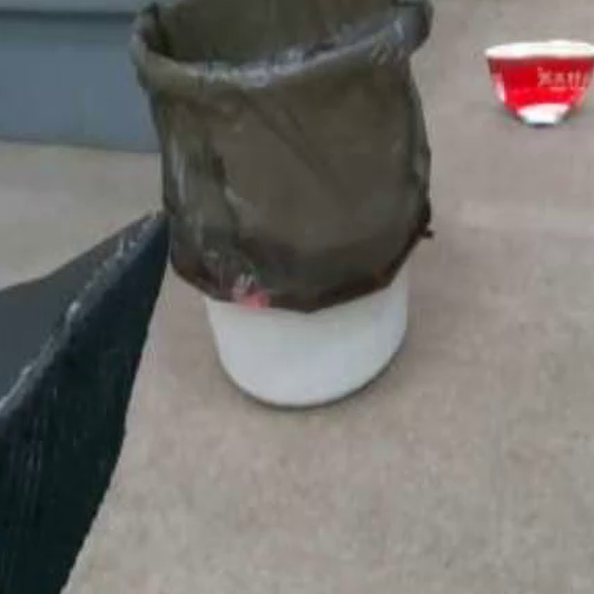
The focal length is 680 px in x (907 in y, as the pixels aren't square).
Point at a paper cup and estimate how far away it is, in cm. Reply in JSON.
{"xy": [540, 80], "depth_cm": 99.3}
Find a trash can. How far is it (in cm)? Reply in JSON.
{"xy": [289, 176], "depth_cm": 50.8}
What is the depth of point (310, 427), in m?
0.591
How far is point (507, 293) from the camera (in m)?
0.713
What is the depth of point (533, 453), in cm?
54.8
